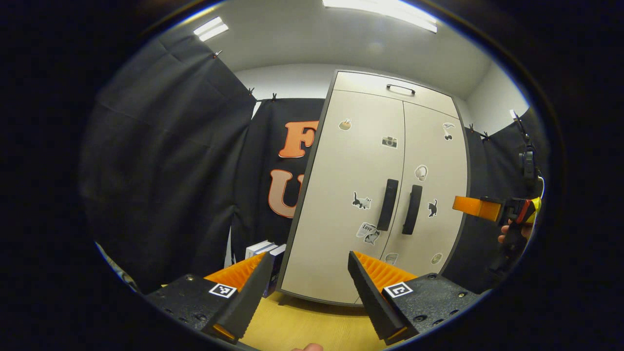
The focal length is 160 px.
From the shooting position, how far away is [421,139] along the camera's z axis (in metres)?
0.39

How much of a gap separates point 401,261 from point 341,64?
2.63 metres

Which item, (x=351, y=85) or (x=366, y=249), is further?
(x=351, y=85)

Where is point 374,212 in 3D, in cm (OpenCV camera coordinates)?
(17.1, 10.6, 38.9)

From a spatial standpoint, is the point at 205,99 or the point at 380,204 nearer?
the point at 380,204

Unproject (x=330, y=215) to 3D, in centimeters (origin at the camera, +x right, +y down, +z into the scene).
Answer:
(5.4, 11.6, 41.2)

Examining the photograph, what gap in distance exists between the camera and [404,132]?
40.9cm

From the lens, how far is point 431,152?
374 mm

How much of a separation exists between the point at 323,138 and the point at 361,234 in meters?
0.33

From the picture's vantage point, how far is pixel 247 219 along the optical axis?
1.02m

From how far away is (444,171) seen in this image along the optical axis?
13.91 inches

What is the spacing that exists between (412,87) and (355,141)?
42.0 centimetres

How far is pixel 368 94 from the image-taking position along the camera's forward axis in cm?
46.6

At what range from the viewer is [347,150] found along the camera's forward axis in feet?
1.43

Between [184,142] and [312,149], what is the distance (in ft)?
2.27

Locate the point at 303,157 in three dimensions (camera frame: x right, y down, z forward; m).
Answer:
(-0.045, -0.154, 1.008)

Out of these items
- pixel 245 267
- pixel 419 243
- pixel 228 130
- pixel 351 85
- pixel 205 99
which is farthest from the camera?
pixel 228 130

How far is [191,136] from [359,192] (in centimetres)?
86.5

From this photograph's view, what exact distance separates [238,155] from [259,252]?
832mm

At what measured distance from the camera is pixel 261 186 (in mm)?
1068

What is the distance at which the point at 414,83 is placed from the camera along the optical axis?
438mm

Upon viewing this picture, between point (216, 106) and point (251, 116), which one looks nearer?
point (216, 106)

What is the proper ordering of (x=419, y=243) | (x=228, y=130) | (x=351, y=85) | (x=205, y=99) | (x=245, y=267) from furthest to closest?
(x=228, y=130) → (x=205, y=99) → (x=351, y=85) → (x=419, y=243) → (x=245, y=267)
